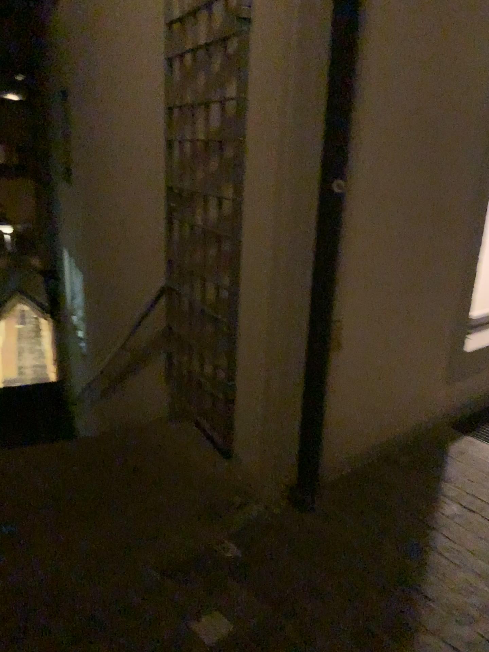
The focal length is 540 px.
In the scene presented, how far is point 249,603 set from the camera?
169 centimetres

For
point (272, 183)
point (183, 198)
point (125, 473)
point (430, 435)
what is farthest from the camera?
point (183, 198)

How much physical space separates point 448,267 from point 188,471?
149 centimetres

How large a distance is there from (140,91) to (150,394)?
2.24m

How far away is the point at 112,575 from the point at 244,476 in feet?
2.27

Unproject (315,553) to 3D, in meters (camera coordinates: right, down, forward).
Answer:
(0.26, 0.83, 1.92)

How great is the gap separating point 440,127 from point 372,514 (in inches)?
61.6

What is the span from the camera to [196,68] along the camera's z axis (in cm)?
262

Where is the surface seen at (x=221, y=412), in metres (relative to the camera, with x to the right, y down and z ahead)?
(-0.11, 0.45, 2.61)

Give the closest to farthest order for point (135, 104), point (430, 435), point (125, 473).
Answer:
point (125, 473)
point (430, 435)
point (135, 104)

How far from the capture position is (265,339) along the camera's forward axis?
2.11 m

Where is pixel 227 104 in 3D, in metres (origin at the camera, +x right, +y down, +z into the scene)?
(-0.07, -0.91, 2.29)

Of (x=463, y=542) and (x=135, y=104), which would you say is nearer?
(x=463, y=542)

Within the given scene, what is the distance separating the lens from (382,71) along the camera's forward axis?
1.86 m

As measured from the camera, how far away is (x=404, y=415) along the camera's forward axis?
256 cm

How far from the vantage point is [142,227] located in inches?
158

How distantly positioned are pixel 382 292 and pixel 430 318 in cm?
42

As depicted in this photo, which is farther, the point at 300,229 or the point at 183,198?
the point at 183,198

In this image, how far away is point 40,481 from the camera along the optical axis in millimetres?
2230

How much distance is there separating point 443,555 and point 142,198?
3.02 metres

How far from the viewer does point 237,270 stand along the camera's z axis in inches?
90.5

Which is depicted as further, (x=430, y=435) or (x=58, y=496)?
(x=430, y=435)

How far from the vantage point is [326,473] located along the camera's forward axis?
7.56ft
